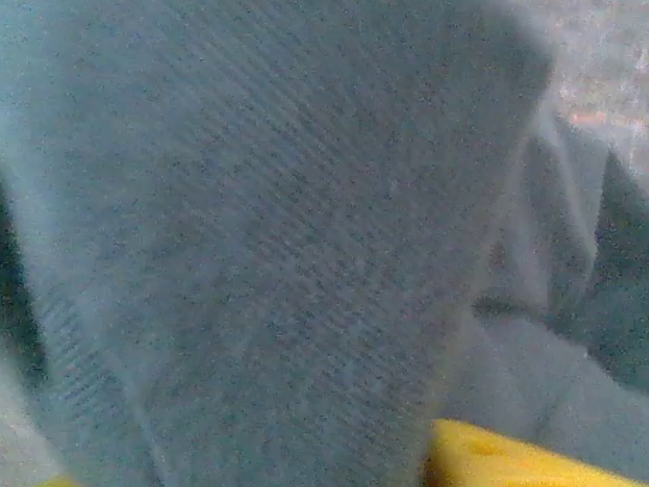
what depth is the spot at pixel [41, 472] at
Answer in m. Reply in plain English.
Along the camera's viewing axis, the spot at pixel [41, 472] is 0.317 m out.
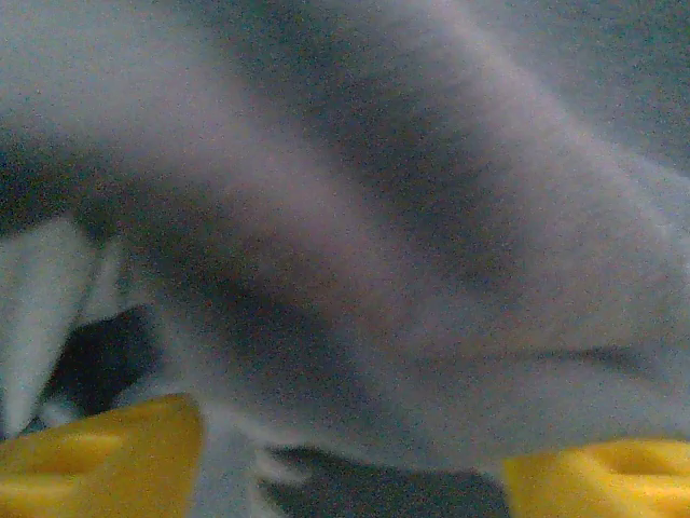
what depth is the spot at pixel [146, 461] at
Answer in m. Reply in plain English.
Along the camera's viewing axis, the spot at pixel [146, 461] is 0.071 m out.
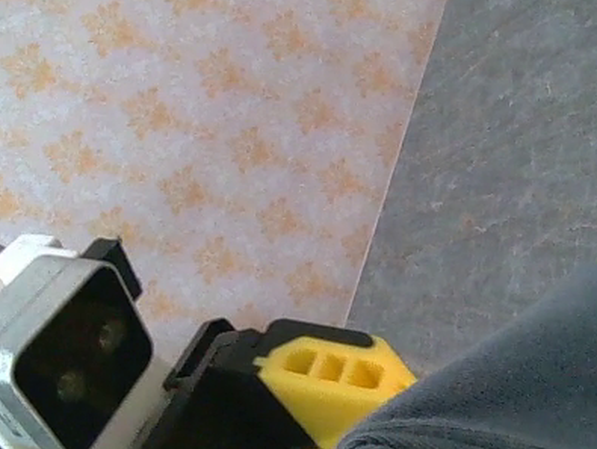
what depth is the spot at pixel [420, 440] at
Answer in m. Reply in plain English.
Along the camera's viewing axis, the spot at pixel [420, 440] is 0.099 m out.
